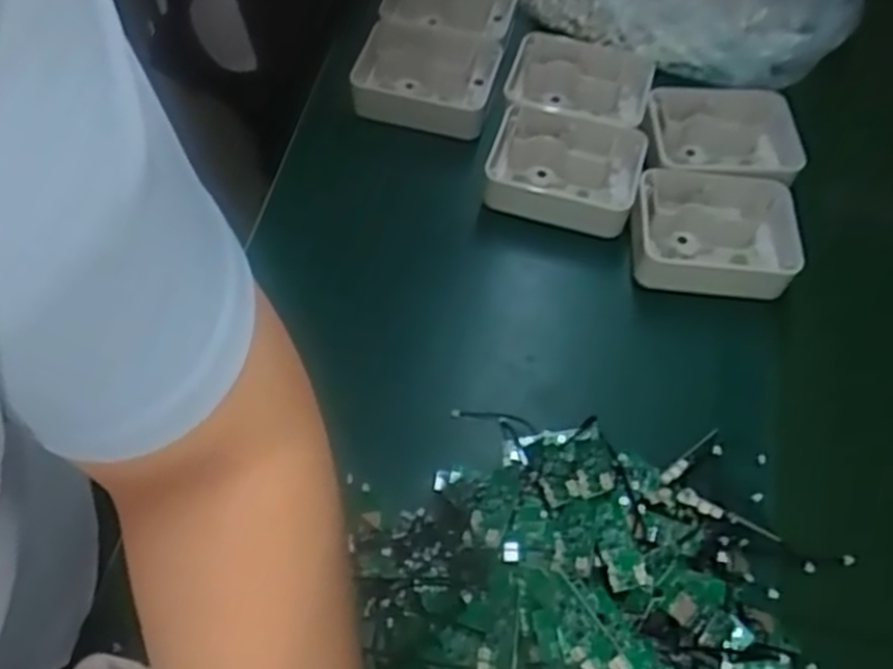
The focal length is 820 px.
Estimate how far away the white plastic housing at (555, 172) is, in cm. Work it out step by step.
Edge pixels: (489, 153), (636, 190)
True size ≈ 13.2 cm
Apparent size = sqrt((636 - 489)^2 + (190 - 153)^2) = 152 px
Depth = focal length * true size / apparent size = 820 * 13.2 / 152 = 71.2 cm
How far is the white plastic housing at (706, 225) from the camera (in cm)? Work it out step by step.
Edge pixels: (630, 233), (799, 233)
True size ≈ 14.1 cm
Apparent size = 799 - 630 = 169 px
Depth = focal length * true size / apparent size = 820 * 14.1 / 169 = 68.4 cm
